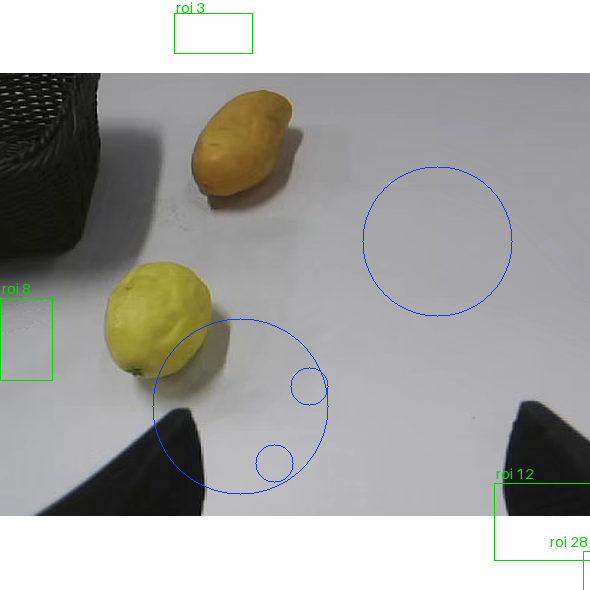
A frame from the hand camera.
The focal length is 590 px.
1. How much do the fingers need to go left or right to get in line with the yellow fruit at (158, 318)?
left: 12.2 cm
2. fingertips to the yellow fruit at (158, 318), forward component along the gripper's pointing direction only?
24.9 cm
